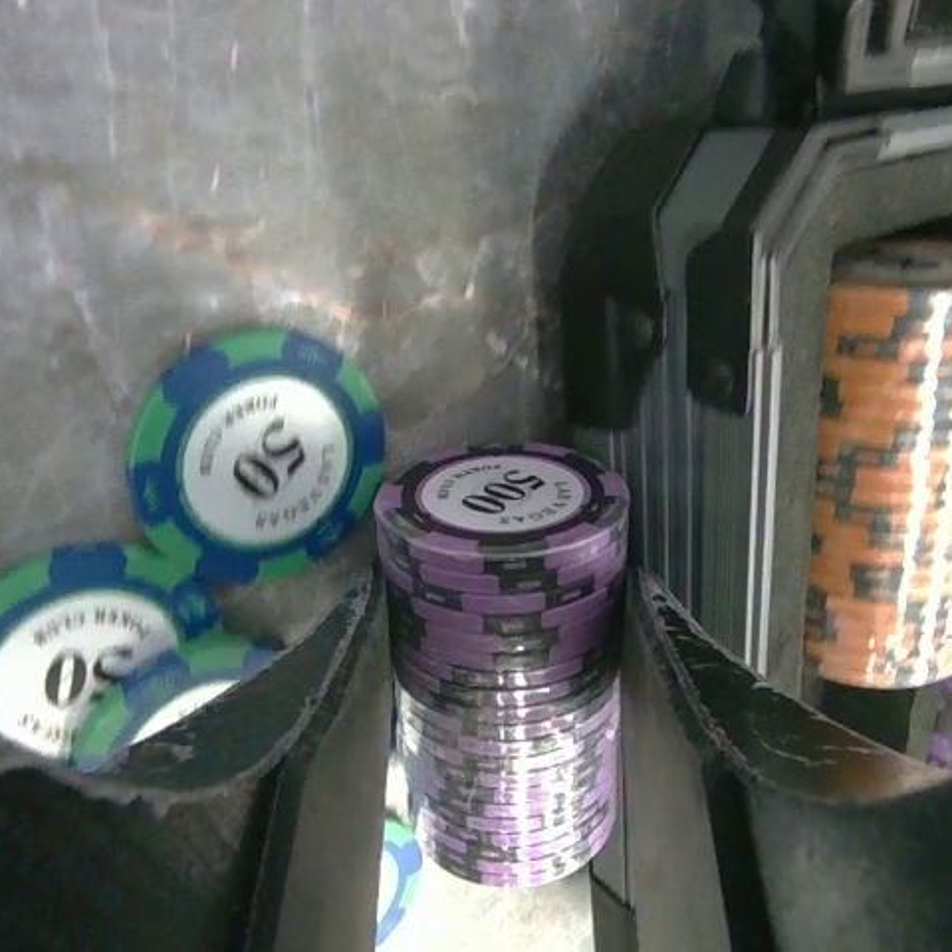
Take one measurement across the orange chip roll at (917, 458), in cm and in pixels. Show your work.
Actual span ≈ 7.4 cm
Edges: (898, 689), (936, 237)
Span in pixels = sqrt((936 - 898)^2 + (689 - 237)^2) = 454 px
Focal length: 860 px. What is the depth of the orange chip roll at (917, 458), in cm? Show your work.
Distance from the camera = focal length * actual span / span in pixels = 860 * 7.4 / 454 = 14.0 cm
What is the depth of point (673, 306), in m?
0.124
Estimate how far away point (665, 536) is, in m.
0.144
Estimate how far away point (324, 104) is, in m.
0.120
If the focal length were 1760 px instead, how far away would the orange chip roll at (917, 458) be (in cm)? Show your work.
Distance from the camera = focal length * actual span / span in pixels = 1760 * 7.4 / 454 = 28.7 cm
